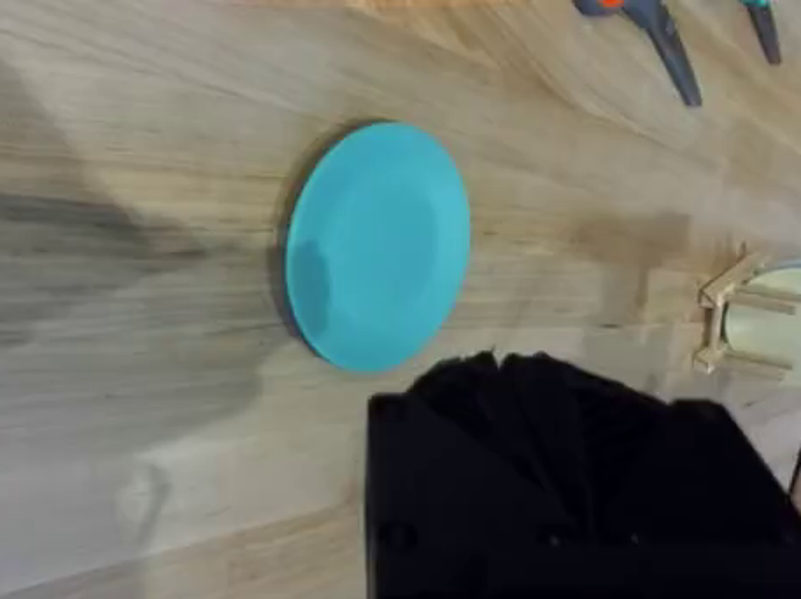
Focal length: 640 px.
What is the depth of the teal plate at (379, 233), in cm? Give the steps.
Real span ≈ 11.4 cm
Edges: (377, 123), (377, 370)
Span in the image = 370 − 123 = 247 px
Depth = focal length × real span ÷ span in the image = 640 × 11.4 ÷ 247 = 29.5 cm
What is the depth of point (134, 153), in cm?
21.7
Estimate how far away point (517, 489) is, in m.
0.137
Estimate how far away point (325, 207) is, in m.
0.268
